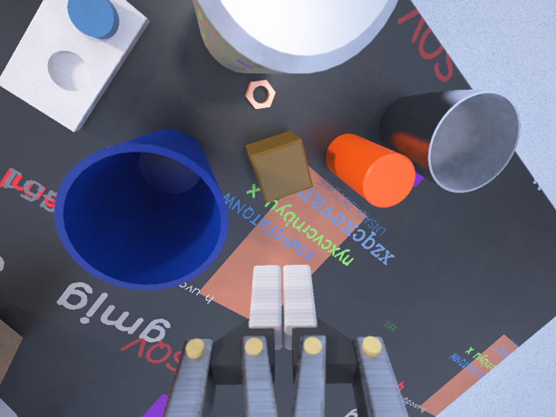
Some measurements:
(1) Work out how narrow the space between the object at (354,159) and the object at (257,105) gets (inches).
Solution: 2
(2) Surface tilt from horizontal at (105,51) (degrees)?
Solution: 0
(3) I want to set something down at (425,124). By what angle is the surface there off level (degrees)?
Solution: 88
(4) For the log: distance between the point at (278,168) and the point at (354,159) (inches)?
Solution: 2
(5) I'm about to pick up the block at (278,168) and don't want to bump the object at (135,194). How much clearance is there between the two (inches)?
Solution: 1
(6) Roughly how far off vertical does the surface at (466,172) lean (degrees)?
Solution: 3
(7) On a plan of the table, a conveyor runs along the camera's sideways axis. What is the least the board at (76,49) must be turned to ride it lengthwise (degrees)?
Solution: 50
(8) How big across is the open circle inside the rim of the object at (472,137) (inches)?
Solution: 2
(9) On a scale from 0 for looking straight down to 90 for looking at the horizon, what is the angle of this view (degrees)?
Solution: 26
